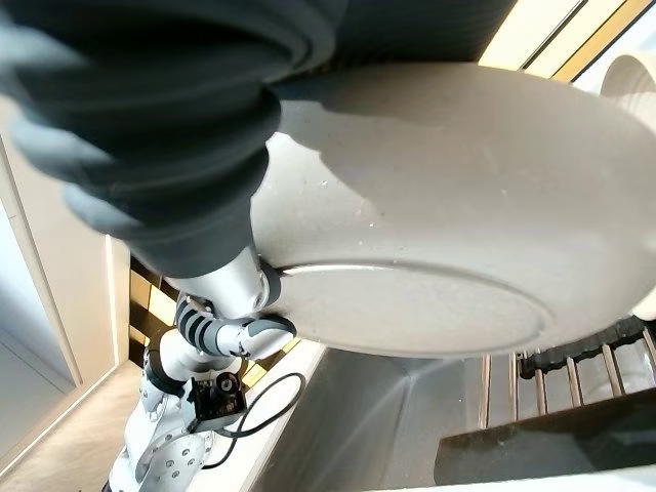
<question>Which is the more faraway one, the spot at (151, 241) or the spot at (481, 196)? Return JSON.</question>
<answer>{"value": "spot at (481, 196)"}</answer>
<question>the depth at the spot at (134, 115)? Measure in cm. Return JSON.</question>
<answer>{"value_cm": 6.8}</answer>
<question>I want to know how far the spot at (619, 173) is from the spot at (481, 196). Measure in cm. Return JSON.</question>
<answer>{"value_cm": 5.6}</answer>
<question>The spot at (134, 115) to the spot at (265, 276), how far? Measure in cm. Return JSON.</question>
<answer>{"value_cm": 12.6}</answer>
